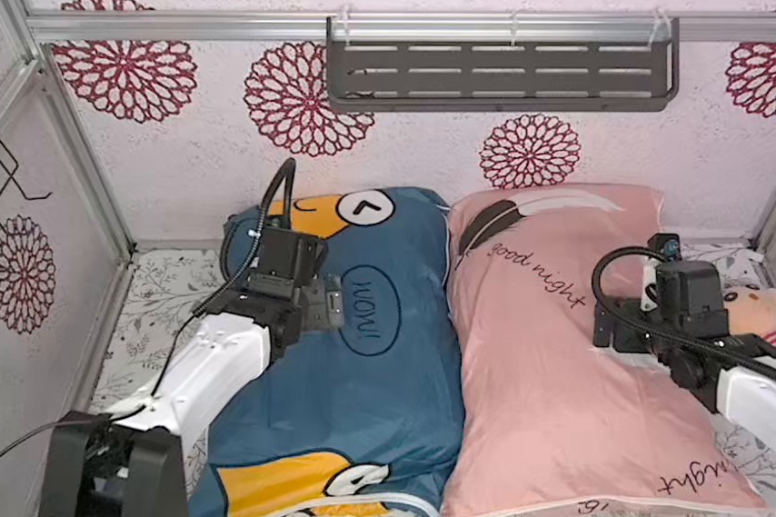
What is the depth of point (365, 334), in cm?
102.2
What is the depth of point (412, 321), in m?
1.028
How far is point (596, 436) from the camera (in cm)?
84.8
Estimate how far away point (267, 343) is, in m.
0.655
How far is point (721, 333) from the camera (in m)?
0.706
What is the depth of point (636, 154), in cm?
114.9
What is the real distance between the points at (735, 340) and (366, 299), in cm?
55.1
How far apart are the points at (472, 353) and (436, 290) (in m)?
0.162
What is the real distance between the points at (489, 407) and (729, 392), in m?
0.334
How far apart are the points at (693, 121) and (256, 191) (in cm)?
74.7
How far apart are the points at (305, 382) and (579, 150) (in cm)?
60.2
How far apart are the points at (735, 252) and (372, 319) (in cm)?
69.5
